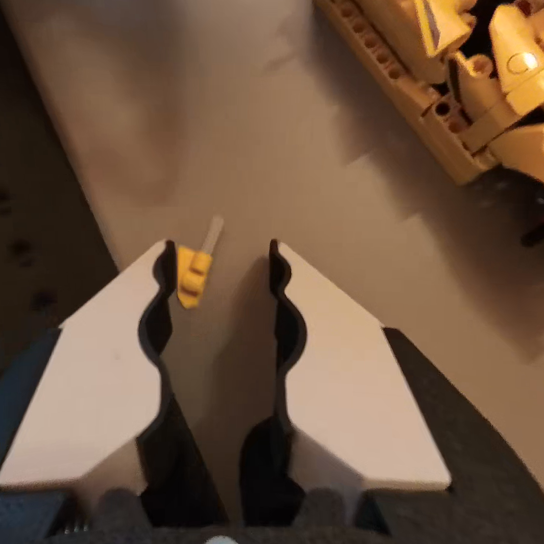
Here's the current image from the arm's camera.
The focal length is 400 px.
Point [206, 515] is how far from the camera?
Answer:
around 0.14 m
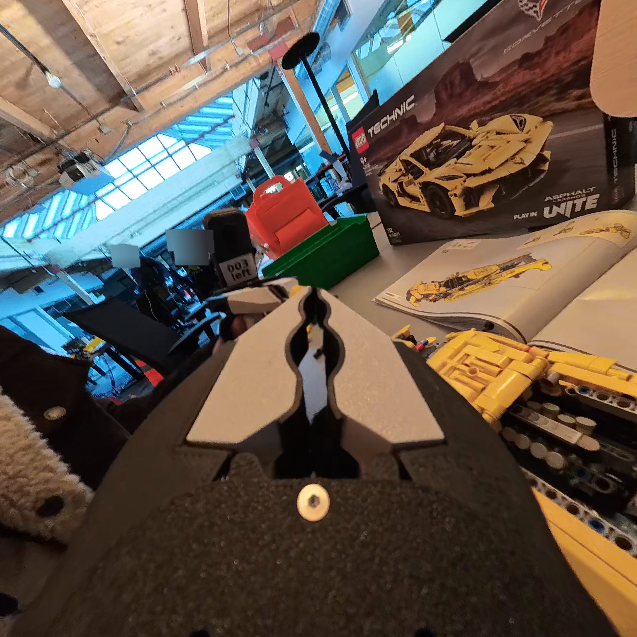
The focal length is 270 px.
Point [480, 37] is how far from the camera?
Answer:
around 0.32 m
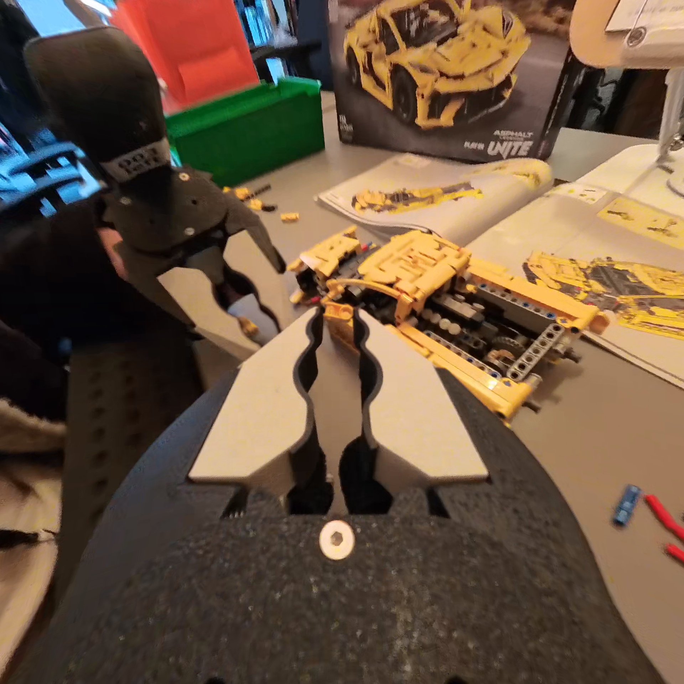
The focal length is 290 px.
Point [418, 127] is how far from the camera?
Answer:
around 0.47 m
